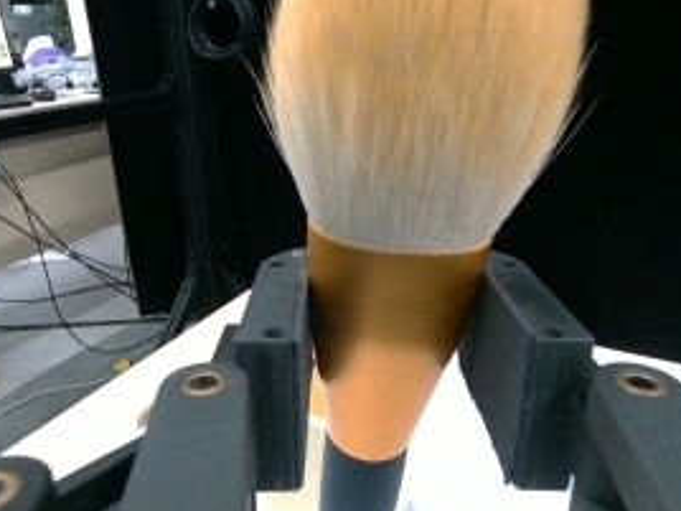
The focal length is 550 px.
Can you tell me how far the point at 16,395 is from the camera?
1.554 metres

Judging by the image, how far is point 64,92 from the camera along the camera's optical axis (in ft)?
5.567

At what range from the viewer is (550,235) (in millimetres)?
1166

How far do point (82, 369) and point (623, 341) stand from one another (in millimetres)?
1464

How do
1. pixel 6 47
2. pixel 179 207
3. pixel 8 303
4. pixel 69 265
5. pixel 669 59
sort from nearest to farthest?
pixel 669 59 → pixel 179 207 → pixel 6 47 → pixel 8 303 → pixel 69 265

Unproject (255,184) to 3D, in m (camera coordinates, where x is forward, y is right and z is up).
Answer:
(1.497, -0.229, 0.192)

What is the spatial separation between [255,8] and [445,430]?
1.087 meters

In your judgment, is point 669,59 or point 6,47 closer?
point 669,59

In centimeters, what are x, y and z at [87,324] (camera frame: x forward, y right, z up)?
(187.5, -85.9, -23.4)

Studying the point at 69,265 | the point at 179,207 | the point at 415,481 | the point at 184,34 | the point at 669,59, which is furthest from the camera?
the point at 69,265

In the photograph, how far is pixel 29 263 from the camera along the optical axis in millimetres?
2356

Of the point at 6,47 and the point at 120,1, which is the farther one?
the point at 6,47

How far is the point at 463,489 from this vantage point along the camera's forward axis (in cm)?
37.6

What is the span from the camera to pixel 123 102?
1220mm

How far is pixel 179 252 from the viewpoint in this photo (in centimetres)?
162.8

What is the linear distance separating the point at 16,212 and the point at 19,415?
559 mm

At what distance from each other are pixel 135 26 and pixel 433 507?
1.321m

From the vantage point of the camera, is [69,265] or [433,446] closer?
[433,446]

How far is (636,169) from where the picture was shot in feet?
3.416

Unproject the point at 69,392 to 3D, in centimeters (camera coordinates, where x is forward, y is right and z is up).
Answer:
(155.0, -76.1, -38.7)

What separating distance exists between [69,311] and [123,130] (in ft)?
2.926

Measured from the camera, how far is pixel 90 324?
6.136 feet

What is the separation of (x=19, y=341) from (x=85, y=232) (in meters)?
0.434
